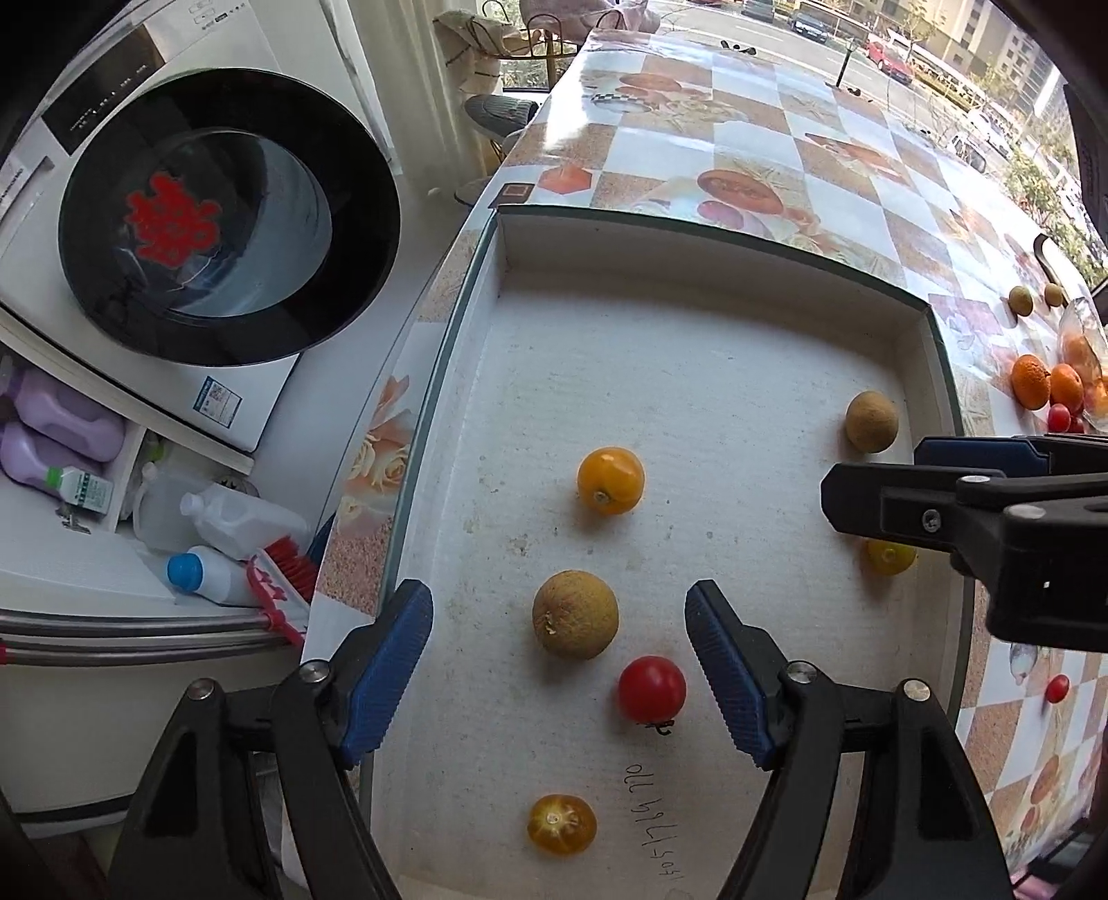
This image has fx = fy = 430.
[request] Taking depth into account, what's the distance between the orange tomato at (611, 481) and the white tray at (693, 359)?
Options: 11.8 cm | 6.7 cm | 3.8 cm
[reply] 6.7 cm
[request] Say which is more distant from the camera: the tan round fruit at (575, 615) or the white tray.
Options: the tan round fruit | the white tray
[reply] the white tray
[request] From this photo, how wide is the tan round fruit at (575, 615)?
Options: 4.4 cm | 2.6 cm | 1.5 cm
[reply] 2.6 cm
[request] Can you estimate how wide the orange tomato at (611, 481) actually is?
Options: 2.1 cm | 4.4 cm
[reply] 2.1 cm
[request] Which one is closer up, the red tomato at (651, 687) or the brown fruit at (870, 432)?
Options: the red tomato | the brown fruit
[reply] the red tomato
